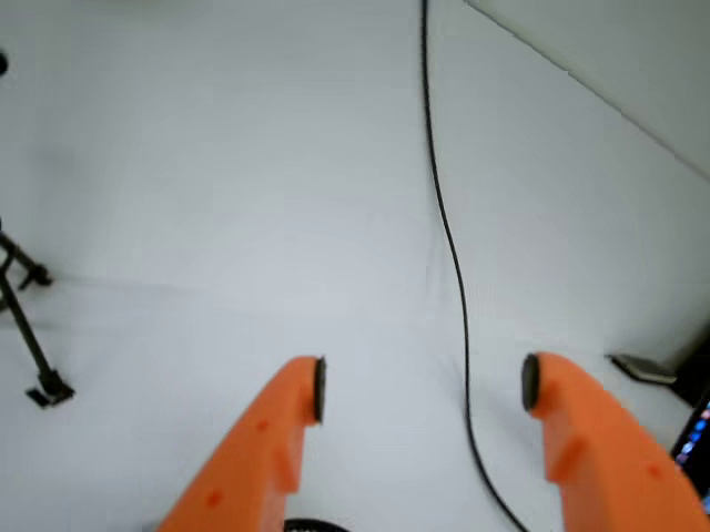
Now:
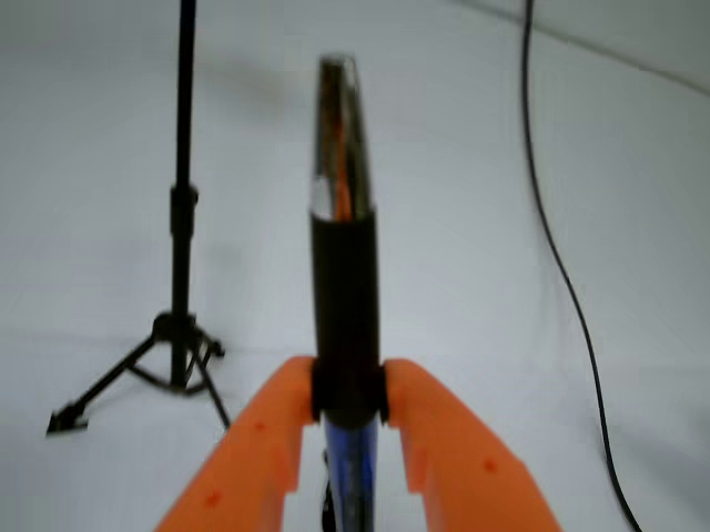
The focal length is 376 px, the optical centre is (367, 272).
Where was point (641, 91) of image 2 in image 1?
[539, 65]
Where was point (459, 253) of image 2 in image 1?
[353, 199]
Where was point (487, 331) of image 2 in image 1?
[373, 287]
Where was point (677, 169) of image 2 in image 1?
[557, 150]
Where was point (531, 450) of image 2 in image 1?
[400, 399]
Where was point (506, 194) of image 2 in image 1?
[406, 144]
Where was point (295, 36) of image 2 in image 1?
out of view
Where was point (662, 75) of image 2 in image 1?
[559, 54]
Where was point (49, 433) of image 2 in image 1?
out of view
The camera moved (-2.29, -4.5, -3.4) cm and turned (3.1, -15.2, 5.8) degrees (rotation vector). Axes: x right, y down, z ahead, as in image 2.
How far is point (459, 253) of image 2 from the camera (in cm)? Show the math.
Match in image 1: (353, 199)
Lens distortion: small
Without the rotation = (353, 199) rotated by (-3.1, 15.2, -5.8) degrees = (447, 215)
Shift in y = 215 - 253 = -38 px
Pixels from centre = 215 - 272 = -57 px
Depth = (focal length * move down - pixels from centre * move ahead) / shift = (376 * (-4.5) - (-57) * (-3.4)) / (-38) = (-1692 - 193.8) / (-38) = -1885.8 / (-38) = 49.6 cm
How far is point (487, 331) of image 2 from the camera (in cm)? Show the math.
Match in image 1: (373, 287)
Lens distortion: small
Without the rotation = (373, 287) rotated by (-3.1, 15.2, -5.8) degrees = (478, 303)
Shift in y = 303 - 331 = -28 px
Pixels from centre = 303 - 272 = 31 px
Depth = (focal length * move down - pixels from centre * move ahead) / shift = (376 * (-4.5) - 31 * (-3.4)) / (-28) = (-1692 - (-105.4)) / (-28) = -1586.6 / (-28) = 56.7 cm
